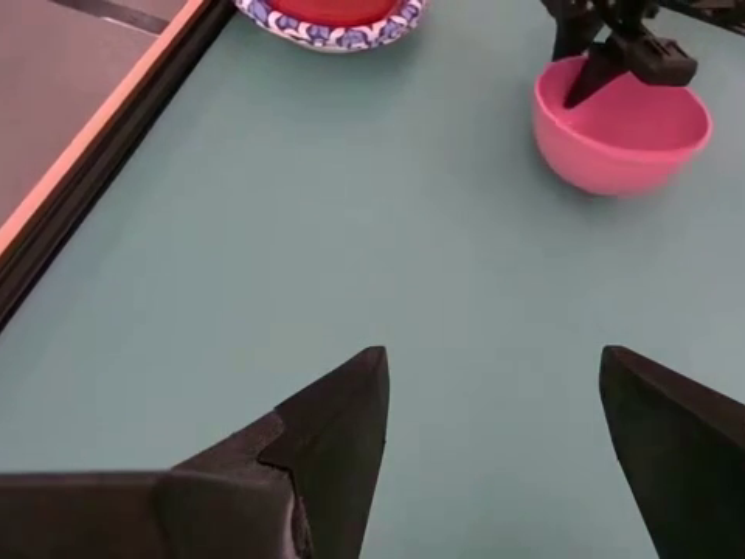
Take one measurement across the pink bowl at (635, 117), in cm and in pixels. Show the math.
Actual size ≈ 13.1 cm
Edge pixels: (534, 110), (692, 156)
Size in the image = √((692 − 534)² + (156 − 110)²) = 165 px
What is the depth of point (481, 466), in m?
0.344
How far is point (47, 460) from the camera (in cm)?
29.6
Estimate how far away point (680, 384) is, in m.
0.085
